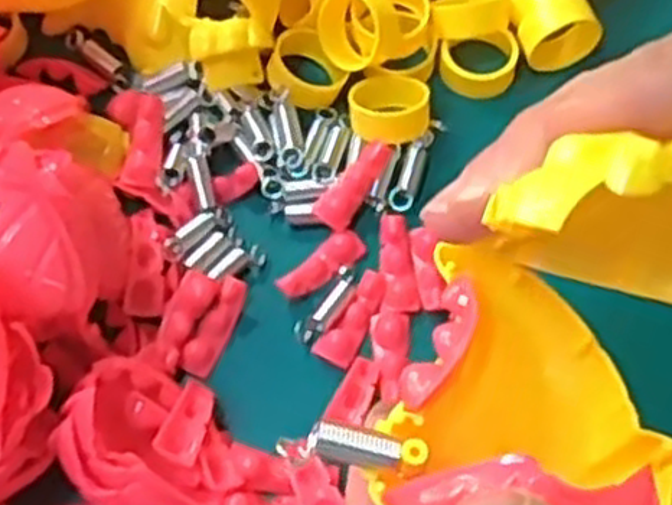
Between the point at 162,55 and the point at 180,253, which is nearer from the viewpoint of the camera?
the point at 180,253

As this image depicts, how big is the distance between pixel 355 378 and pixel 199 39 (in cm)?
11.5

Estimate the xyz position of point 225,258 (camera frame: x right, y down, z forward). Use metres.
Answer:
(-0.033, 0.002, 0.301)

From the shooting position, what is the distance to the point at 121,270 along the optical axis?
0.953 feet

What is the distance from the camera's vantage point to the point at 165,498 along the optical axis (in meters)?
0.253

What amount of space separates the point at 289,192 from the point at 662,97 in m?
0.164

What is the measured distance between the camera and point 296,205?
0.309 m

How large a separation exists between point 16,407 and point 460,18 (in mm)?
182

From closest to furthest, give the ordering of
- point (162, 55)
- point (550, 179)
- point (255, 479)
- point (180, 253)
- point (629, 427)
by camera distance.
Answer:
point (550, 179)
point (629, 427)
point (255, 479)
point (180, 253)
point (162, 55)

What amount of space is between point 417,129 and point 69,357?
0.125 m

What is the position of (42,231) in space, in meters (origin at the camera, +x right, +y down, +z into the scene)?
(-0.071, -0.005, 0.245)

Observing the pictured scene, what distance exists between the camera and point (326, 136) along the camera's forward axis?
0.320m

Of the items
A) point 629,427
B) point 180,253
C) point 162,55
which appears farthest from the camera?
point 162,55

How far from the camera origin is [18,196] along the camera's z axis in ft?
0.799

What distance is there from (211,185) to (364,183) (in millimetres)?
47

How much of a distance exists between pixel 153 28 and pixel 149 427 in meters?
0.132

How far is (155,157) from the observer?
0.310 meters

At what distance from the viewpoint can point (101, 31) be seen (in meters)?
0.343

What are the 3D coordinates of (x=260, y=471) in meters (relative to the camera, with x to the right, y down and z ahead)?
(-0.020, 0.059, 0.274)

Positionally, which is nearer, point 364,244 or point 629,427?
point 629,427

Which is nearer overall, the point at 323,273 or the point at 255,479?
the point at 255,479

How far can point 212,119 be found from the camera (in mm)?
325

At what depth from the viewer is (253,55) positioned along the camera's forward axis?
31.4 centimetres
